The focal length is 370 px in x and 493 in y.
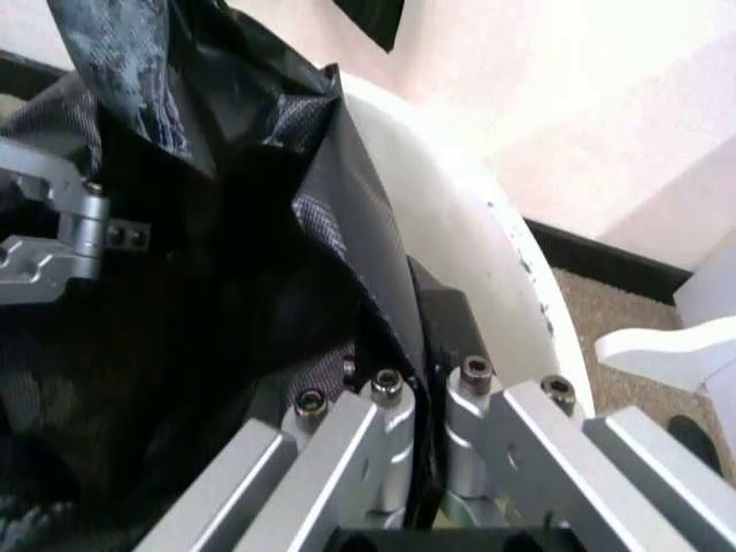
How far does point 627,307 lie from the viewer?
56.7 centimetres

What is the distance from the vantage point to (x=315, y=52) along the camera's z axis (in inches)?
17.11

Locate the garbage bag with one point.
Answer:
(346, 219)

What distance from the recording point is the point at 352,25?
1.342ft

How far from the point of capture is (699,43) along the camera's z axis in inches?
14.27

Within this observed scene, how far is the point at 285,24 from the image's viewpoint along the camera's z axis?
422 mm

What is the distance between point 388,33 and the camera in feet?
1.194

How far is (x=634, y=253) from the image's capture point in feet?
1.772

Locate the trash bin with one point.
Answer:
[460,231]

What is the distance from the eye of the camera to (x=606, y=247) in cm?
53.8
